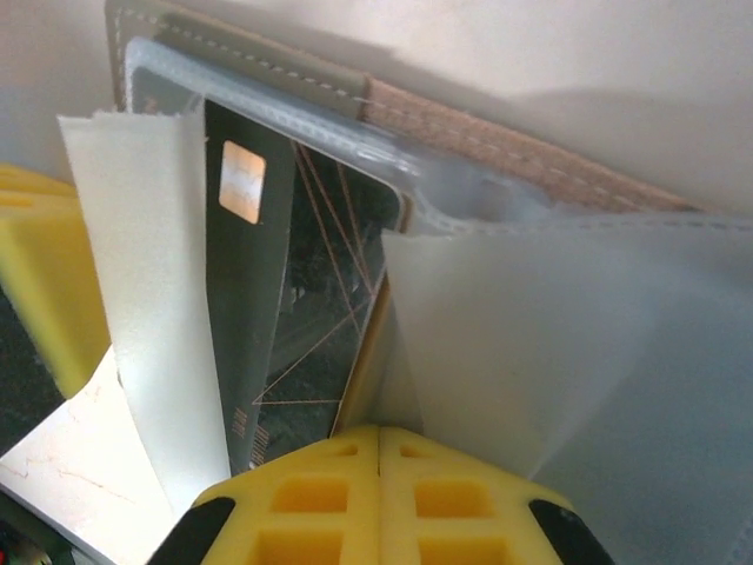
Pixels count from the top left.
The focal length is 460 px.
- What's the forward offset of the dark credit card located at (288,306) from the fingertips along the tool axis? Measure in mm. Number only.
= 10
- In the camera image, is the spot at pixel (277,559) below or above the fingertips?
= Below
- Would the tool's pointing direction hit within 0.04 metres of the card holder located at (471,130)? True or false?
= False
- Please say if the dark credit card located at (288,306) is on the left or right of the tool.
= left
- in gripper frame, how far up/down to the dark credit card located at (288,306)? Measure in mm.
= 27 up
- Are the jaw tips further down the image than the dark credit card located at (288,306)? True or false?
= True
